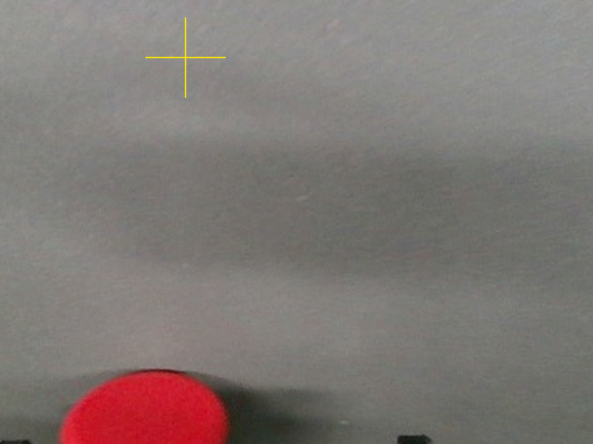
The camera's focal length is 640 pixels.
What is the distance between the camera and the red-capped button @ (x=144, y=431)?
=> 14.5 cm.
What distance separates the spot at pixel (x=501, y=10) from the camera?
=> 14.4 cm.
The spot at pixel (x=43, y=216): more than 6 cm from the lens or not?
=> Yes.
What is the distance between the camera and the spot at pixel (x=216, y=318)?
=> 16.2 cm.
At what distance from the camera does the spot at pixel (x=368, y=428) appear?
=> 17.6 cm.
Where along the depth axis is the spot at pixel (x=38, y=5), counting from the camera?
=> 13.5 cm.
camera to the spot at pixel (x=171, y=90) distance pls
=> 14.3 cm.
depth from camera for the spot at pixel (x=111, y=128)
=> 14.5 cm.
